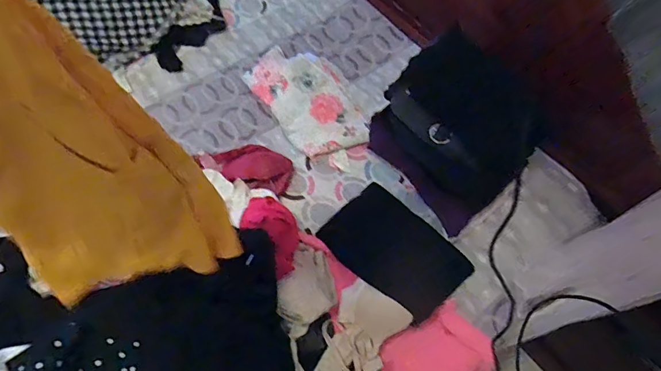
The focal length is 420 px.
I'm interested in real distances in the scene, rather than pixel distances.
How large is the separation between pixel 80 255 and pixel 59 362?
7.26 inches

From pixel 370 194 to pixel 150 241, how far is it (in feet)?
1.676

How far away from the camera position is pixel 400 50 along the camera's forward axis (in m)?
1.238

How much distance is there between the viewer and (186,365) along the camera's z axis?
2.501ft

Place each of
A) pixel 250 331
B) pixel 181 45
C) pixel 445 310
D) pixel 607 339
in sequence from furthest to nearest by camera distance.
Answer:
pixel 181 45
pixel 607 339
pixel 445 310
pixel 250 331

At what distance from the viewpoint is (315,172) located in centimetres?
105.0

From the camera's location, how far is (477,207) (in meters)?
0.967

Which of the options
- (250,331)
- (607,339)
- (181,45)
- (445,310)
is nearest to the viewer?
(250,331)

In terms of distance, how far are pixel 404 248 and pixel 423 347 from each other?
0.713ft

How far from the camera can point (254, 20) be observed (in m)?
1.288

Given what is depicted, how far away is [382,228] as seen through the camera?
990mm

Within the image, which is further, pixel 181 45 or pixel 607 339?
pixel 181 45

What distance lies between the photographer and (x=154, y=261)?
707mm

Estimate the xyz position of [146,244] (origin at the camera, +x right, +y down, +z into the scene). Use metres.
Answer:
(-0.295, 0.094, 0.673)

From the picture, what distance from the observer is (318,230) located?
3.188ft

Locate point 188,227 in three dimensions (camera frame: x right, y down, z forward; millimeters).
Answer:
(-222, 65, 661)

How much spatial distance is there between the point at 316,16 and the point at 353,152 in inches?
19.87

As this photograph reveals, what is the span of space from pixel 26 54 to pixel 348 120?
0.820 m

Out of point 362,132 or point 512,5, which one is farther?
point 362,132

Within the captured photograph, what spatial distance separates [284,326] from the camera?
822 mm

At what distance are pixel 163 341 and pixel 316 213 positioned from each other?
41.4cm

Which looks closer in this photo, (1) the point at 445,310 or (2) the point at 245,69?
(1) the point at 445,310

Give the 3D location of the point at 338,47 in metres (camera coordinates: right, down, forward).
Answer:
(0.023, -0.409, 1.251)
